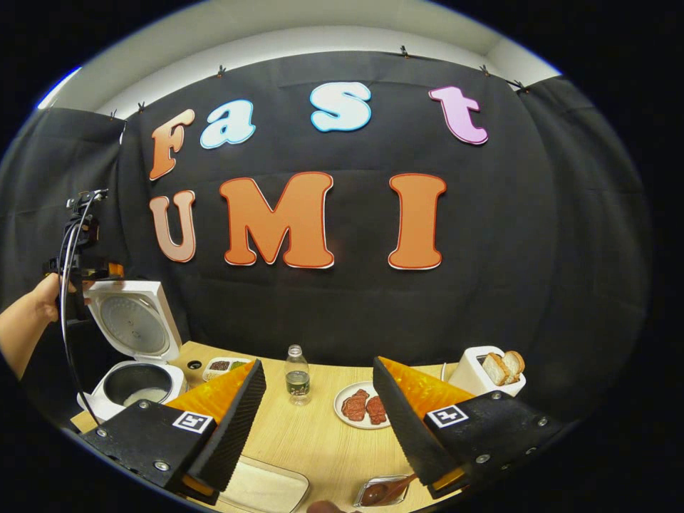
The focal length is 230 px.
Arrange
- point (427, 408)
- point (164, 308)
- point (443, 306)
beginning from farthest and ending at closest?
point (443, 306) > point (164, 308) > point (427, 408)

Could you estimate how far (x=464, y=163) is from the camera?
602 millimetres

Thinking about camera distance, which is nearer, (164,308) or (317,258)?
(164,308)

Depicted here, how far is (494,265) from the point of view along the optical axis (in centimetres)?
64.7

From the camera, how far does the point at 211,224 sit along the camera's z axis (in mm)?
690

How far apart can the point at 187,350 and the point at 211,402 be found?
0.913 metres

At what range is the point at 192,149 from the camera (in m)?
0.629

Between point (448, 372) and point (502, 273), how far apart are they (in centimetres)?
41.9

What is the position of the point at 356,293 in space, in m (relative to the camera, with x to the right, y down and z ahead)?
(0.047, 0.132, 0.704)

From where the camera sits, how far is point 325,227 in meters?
0.670

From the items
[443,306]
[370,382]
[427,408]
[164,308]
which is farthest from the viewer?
[443,306]

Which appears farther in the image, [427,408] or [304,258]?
[304,258]

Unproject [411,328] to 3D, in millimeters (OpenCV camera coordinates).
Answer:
(238, 268, 710)

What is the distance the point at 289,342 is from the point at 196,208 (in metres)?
0.651

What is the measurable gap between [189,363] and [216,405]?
821 millimetres

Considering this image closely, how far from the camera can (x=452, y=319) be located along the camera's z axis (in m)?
0.693

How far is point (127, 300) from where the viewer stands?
0.317m

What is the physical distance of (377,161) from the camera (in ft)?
2.041

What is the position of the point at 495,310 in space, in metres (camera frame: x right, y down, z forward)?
(0.562, 0.210, 0.670)

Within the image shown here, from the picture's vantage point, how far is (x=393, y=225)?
656 millimetres

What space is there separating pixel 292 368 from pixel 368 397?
0.254m

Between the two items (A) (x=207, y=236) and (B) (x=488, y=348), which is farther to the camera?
(A) (x=207, y=236)

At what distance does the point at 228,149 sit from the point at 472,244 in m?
0.872
